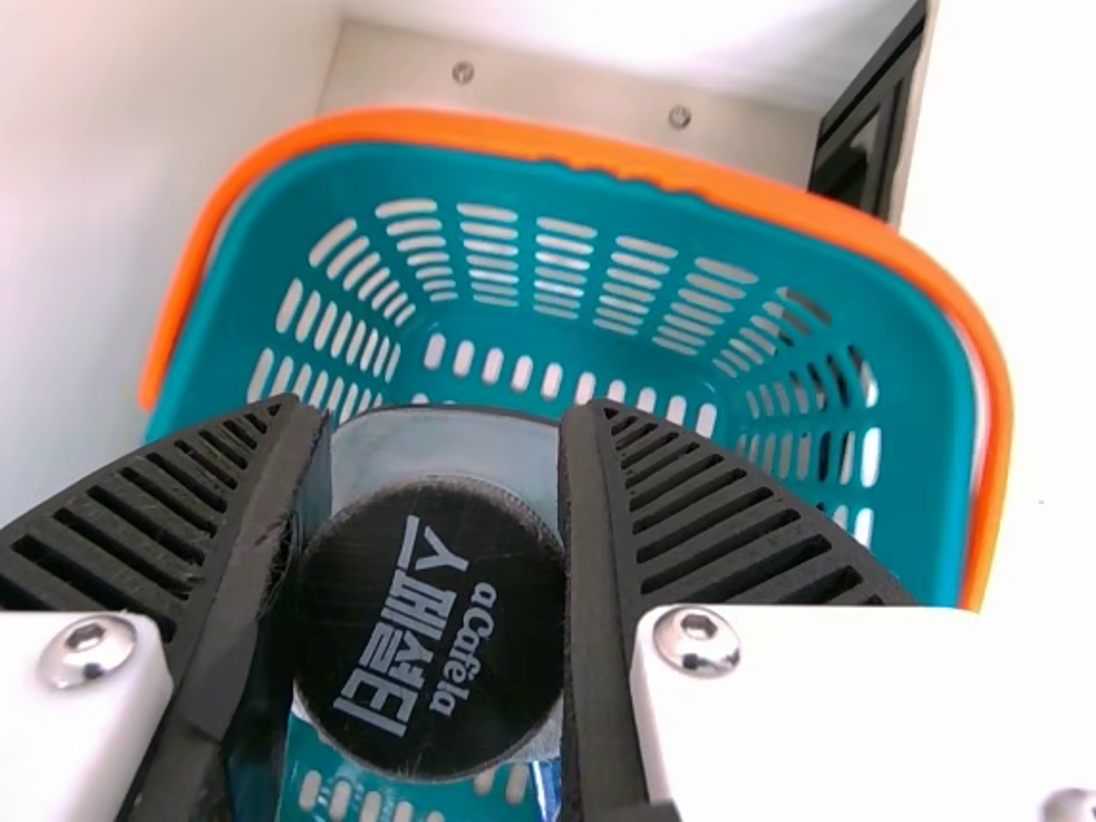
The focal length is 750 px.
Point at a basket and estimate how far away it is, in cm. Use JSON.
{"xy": [411, 255], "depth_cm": 36.6}
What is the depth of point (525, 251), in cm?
35.0
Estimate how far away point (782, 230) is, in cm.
26.6
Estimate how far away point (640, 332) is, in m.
0.41
